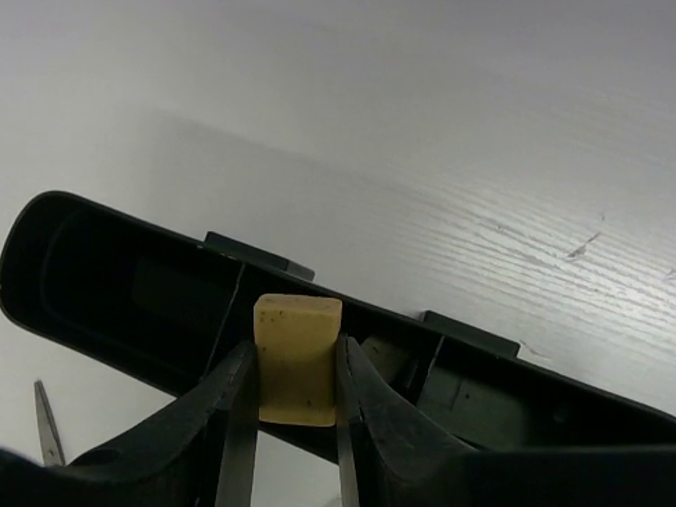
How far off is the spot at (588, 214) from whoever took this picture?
around 0.267 metres
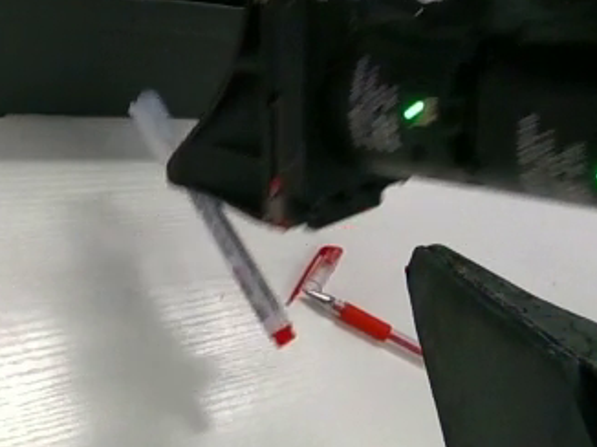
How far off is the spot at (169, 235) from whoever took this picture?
around 0.384 metres
